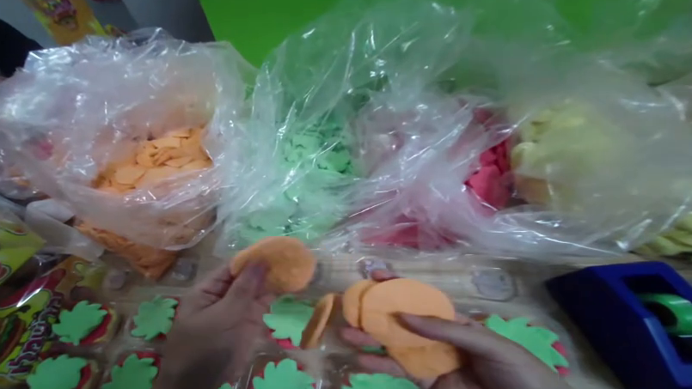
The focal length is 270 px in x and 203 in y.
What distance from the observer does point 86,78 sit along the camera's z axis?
15.46 inches

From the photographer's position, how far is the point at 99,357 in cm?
22.6

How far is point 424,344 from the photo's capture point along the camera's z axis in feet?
0.59

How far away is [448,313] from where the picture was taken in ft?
0.63

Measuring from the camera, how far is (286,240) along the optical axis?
170 mm

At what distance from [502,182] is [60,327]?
25.33 inches

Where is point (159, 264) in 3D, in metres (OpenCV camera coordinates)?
(-0.270, 0.133, 0.328)

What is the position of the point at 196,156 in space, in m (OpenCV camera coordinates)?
(-0.247, -0.090, 0.423)

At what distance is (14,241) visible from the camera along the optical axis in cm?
20.5

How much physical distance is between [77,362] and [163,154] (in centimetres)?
42.6

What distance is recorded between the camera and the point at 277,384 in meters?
0.23

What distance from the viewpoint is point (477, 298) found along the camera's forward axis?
0.34 m

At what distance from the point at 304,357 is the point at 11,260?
0.36m

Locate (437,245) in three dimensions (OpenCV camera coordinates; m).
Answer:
(0.104, 0.081, 0.349)

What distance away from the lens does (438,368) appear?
179mm
